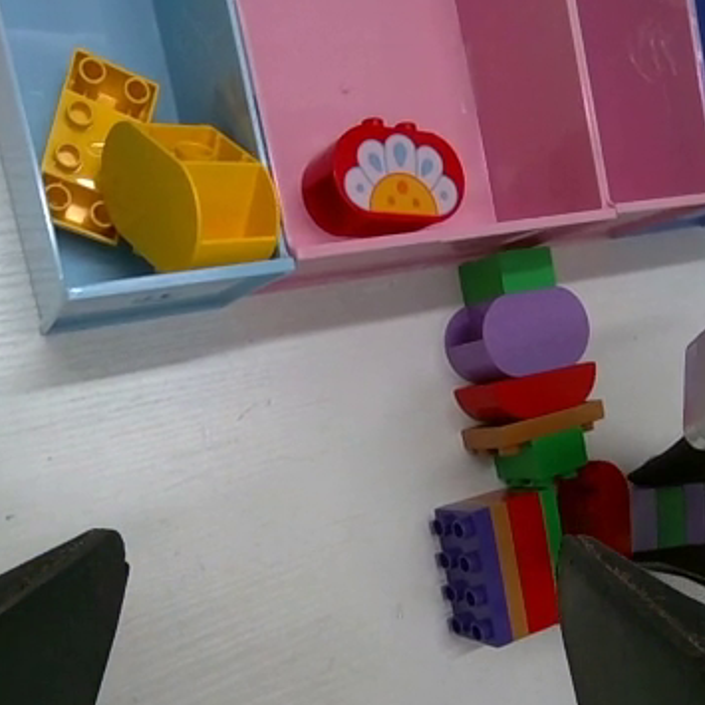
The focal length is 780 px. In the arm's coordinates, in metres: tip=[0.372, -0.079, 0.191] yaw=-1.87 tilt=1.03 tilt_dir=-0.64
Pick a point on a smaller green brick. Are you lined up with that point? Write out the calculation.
Smaller green brick: at (523, 269)
Going straight down, the gripper lands at: (135, 527)
Gap right in the picture: about 0.165 m
Gap up in the picture: about 0.118 m
Picture right, in the arm's axes = (cos(yaw), sin(yaw)) = (cos(-1.87), sin(-1.87)) = (-0.295, -0.956)
Picture up, in the arm's axes = (-sin(yaw), cos(yaw)) = (0.956, -0.295)
Move = gap right * picture right + gap up * picture up = 0.165 * (-0.295, -0.956) + 0.118 * (0.956, -0.295) = (0.064, -0.193) m
New position = tip + move = (0.372, -0.079) + (0.064, -0.193) = (0.436, -0.272) m
Distance to move = sqrt(0.064^2 + (-0.193)^2) = 0.203 m
Lined up (within 0.02 m)? 0.203 >= 0.02, so no
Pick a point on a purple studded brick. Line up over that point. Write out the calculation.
Purple studded brick: at (531, 332)
Going straight down, the gripper lands at: (135, 527)
Gap right in the picture: about 0.170 m
Gap up in the picture: about 0.088 m
Picture right, in the arm's axes = (cos(yaw), sin(yaw)) = (cos(-1.87), sin(-1.87)) = (-0.295, -0.956)
Picture up, in the arm's axes = (-sin(yaw), cos(yaw)) = (0.956, -0.295)
Move = gap right * picture right + gap up * picture up = 0.170 * (-0.295, -0.956) + 0.088 * (0.956, -0.295) = (0.034, -0.188) m
New position = tip + move = (0.372, -0.079) + (0.034, -0.188) = (0.406, -0.267) m
Distance to move = sqrt(0.034^2 + (-0.188)^2) = 0.191 m
Lined up to begin with (within 0.02 m)? 0.191 >= 0.02, so no
